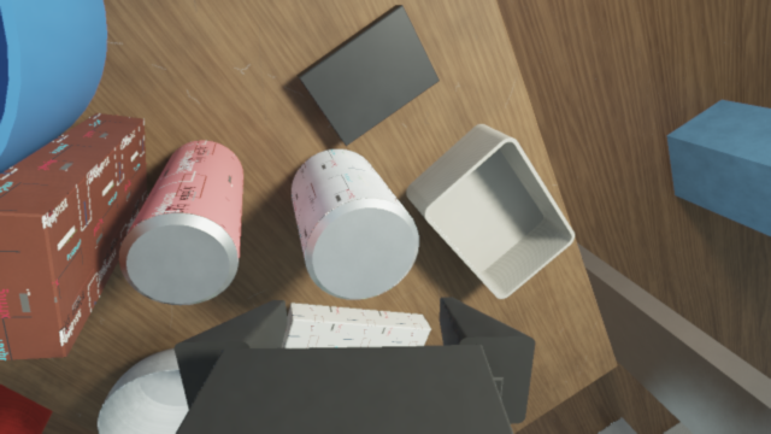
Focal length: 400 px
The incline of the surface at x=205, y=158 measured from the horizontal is 90 degrees.
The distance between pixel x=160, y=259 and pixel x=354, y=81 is 17.9 cm.
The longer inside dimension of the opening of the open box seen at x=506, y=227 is 13.7 cm.
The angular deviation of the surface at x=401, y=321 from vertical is 1 degree.
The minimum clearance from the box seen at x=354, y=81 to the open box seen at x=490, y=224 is 6.1 cm.
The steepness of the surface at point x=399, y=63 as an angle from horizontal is 0 degrees.
